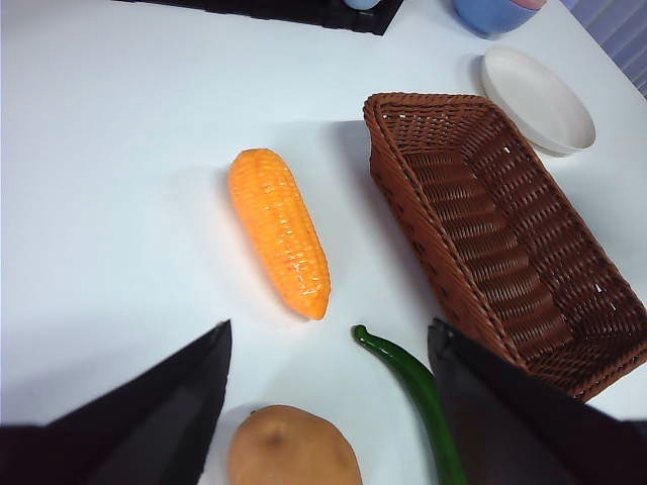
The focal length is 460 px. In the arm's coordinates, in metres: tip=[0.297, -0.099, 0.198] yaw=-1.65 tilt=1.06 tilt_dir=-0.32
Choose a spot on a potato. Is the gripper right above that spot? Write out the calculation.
Potato: at (284, 445)
Spot straight below the gripper: (223, 448)
Offset right in the picture ≈ 0.023 m
Offset up in the picture ≈ -0.002 m
Picture right, in the arm's axes = (cos(yaw), sin(yaw)) = (cos(-1.65), sin(-1.65)) = (-0.079, -0.997)
Picture up, in the arm's axes = (-sin(yaw), cos(yaw)) = (0.997, -0.079)
Move = offset right * picture right + offset up * picture up = 0.023 * (-0.079, -0.997) + (-0.002) * (0.997, -0.079) = (-0.004, -0.023) m
New position = tip + move = (0.297, -0.099) + (-0.004, -0.023) = (0.293, -0.122) m
Distance to move = sqrt((-0.004)^2 + (-0.023)^2) = 0.023 m
Lined up (within 0.02 m)? 0.023 >= 0.02, so no
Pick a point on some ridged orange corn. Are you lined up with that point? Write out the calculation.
Ridged orange corn: at (273, 211)
Spot straight below the gripper: (223, 448)
Offset right in the picture ≈ 0.008 m
Offset up in the picture ≈ 0.148 m
Picture right, in the arm's axes = (cos(yaw), sin(yaw)) = (cos(-1.65), sin(-1.65)) = (-0.079, -0.997)
Picture up, in the arm's axes = (-sin(yaw), cos(yaw)) = (0.997, -0.079)
Move = offset right * picture right + offset up * picture up = 0.008 * (-0.079, -0.997) + 0.148 * (0.997, -0.079) = (0.147, -0.020) m
New position = tip + move = (0.297, -0.099) + (0.147, -0.020) = (0.444, -0.119) m
Distance to move = sqrt(0.147^2 + (-0.020)^2) = 0.148 m
Lined up (within 0.02 m)? 0.148 >= 0.02, so no
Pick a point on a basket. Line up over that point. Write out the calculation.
Basket: at (522, 277)
Spot straight below the gripper: (223, 448)
Offset right in the picture ≈ 0.257 m
Offset up in the picture ≈ 0.175 m
Picture right, in the arm's axes = (cos(yaw), sin(yaw)) = (cos(-1.65), sin(-1.65)) = (-0.079, -0.997)
Picture up, in the arm's axes = (-sin(yaw), cos(yaw)) = (0.997, -0.079)
Move = offset right * picture right + offset up * picture up = 0.257 * (-0.079, -0.997) + 0.175 * (0.997, -0.079) = (0.154, -0.270) m
New position = tip + move = (0.297, -0.099) + (0.154, -0.270) = (0.451, -0.369) m
Distance to move = sqrt(0.154^2 + (-0.270)^2) = 0.311 m
Lined up already (within 0.02 m)? 0.311 >= 0.02, so no
